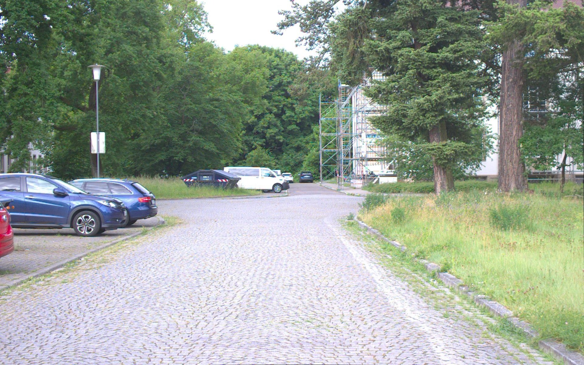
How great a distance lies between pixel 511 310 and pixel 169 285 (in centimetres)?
515

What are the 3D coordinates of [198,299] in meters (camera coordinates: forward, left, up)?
(12.69, 1.11, -1.45)

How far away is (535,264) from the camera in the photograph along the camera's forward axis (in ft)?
50.3

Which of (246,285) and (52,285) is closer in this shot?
(246,285)

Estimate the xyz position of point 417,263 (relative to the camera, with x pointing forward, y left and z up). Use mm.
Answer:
(18082, -2216, -1459)

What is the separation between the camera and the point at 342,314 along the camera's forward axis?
11.3m

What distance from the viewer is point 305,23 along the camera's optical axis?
4246 cm

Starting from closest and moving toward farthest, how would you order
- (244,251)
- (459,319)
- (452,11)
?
(459,319) < (244,251) < (452,11)

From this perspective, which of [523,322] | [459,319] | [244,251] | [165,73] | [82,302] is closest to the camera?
[523,322]

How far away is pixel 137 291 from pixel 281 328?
12.0 ft

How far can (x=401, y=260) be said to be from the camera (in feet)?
64.3

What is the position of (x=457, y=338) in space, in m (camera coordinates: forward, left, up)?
(9.80, -1.58, -1.49)

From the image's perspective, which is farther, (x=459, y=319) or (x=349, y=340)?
(x=459, y=319)

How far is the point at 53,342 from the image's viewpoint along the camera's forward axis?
9597mm

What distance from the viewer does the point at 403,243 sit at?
22.0 metres

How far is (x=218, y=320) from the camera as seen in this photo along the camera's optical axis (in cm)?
1096

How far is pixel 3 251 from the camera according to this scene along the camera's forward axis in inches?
635

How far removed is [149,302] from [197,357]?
388cm

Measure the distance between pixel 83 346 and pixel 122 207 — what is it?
17347 millimetres

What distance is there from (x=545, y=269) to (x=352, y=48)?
24768 mm

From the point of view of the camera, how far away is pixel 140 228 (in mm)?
31542

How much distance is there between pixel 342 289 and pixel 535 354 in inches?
195

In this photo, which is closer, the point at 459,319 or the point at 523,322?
the point at 523,322
